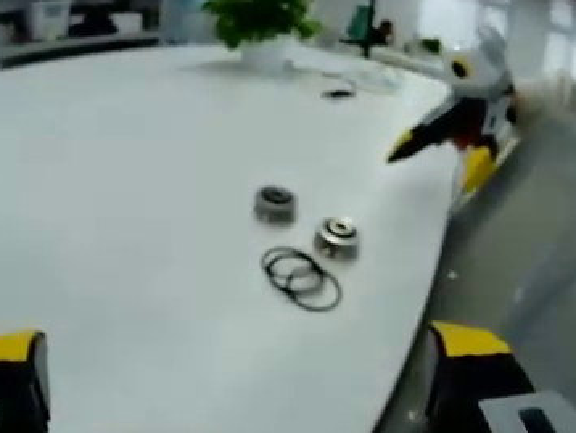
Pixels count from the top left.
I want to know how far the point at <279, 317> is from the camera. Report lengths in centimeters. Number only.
23.2
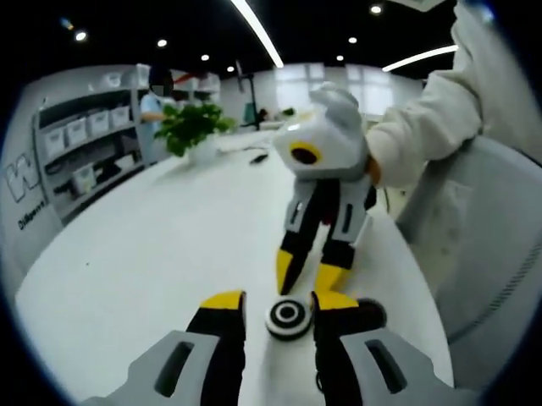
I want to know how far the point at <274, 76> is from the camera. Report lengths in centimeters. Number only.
425.5
